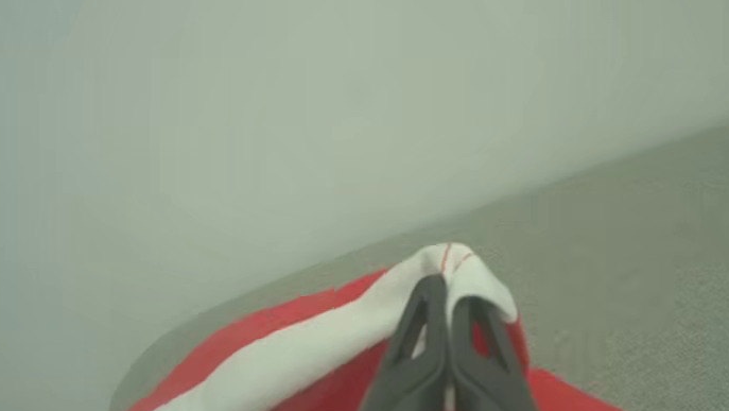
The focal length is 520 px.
The distance of the surface at x=648, y=31 from the surface at x=22, y=314 is about 61 cm.
In this image, the depth of the surface at x=19, y=374 is roughly 51 cm.
The distance separating the surface at x=19, y=374 and the surface at x=125, y=167 is roughly 23 cm.
From the lens, the surface at x=102, y=240 is about 47 cm away.
Of the surface at x=648, y=31 and the surface at x=221, y=1, the more remote from the camera is the surface at x=648, y=31.
Going straight from the surface at x=439, y=47 to the surface at x=221, y=1 covers 17 cm.
The surface at x=22, y=314 sits 49 cm from the camera.
